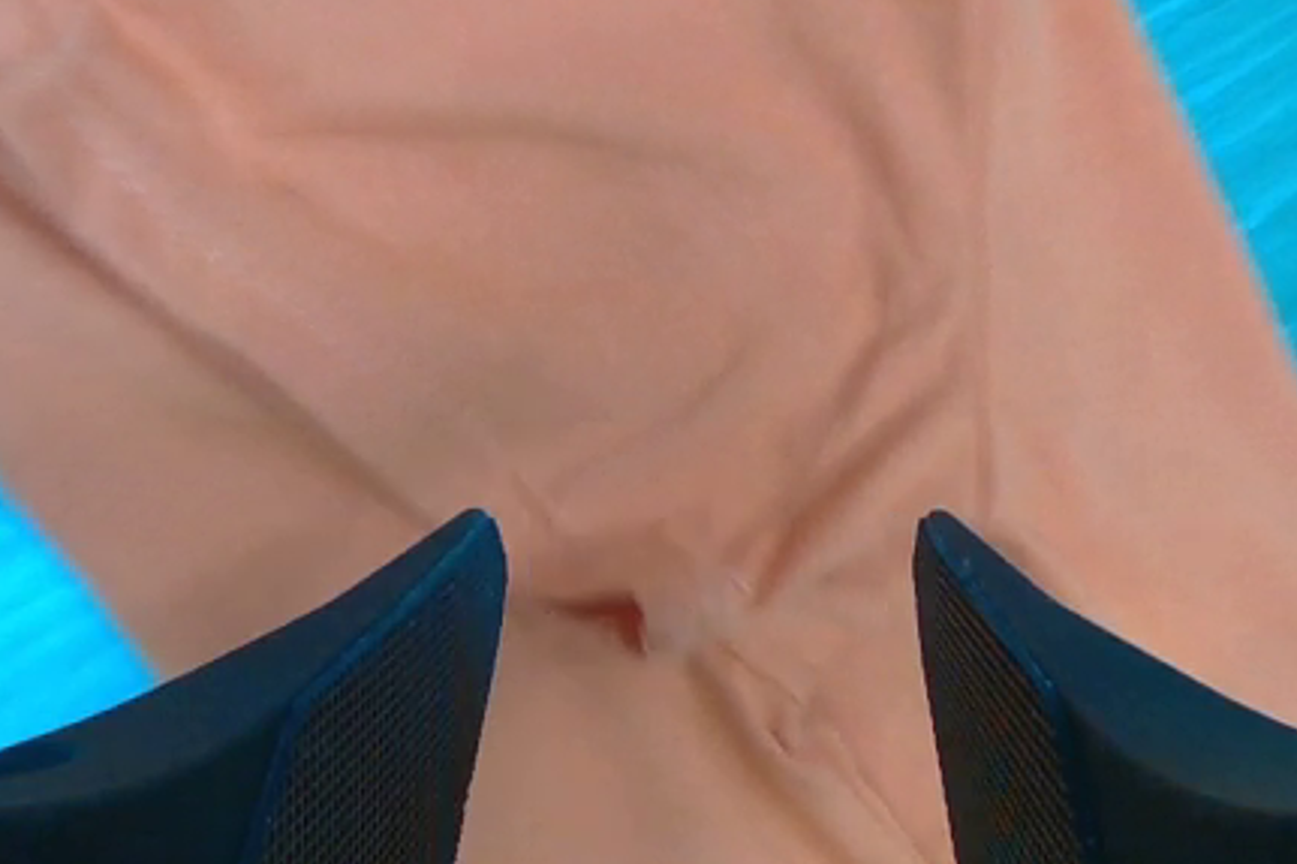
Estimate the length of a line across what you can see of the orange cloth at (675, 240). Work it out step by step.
Real size ≈ 23.5 cm
Edges: (44, 521), (1136, 35)
Size in pixels = √((1136 − 44)² + (521 − 35)²) = 1195 px
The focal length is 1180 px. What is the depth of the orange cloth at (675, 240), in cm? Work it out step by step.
Distance = focal length × real size ÷ size in pixels = 1180 × 23.5 ÷ 1195 = 23.2 cm
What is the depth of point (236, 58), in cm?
20.2
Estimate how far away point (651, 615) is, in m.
0.226
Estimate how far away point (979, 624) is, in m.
0.105
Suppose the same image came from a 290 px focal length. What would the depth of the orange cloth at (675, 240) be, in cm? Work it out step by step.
Distance = focal length × real size ÷ size in pixels = 290 × 23.5 ÷ 1195 = 5.7 cm
